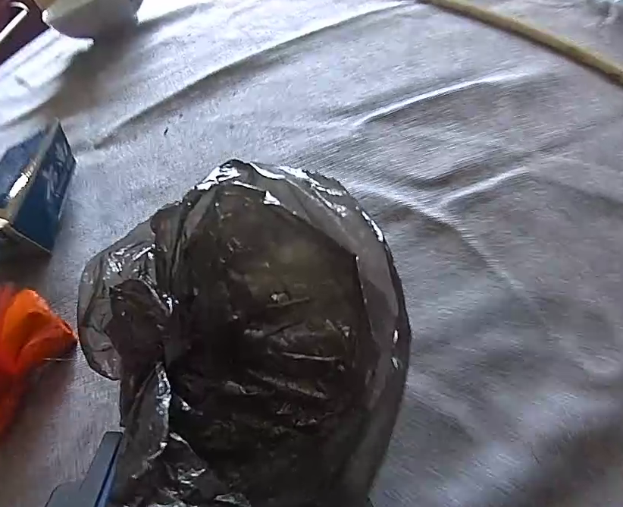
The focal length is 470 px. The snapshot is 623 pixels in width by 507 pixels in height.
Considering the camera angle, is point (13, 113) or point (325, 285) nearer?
point (325, 285)

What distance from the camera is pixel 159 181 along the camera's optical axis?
0.24 m

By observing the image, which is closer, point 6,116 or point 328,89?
point 328,89

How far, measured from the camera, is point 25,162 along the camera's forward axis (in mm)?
212

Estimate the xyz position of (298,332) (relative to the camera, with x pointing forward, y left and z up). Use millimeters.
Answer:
(92, 2, -16)

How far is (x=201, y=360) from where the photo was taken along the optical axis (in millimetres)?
92

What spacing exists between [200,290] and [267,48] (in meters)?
0.25

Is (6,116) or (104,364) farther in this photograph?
(6,116)

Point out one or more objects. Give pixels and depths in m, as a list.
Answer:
- dark plastic bag (257,363): 0.091 m

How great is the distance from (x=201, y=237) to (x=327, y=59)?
0.21 m

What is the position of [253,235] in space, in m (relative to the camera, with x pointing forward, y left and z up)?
(0.097, 0.012, 0.004)

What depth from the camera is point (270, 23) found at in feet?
1.06

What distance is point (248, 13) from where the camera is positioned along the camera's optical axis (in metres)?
0.35

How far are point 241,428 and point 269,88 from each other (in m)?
0.22

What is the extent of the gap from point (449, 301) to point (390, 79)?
141 mm

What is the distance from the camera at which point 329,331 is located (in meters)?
0.09

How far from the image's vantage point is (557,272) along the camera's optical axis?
0.16 m

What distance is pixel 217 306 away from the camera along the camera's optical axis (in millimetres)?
93
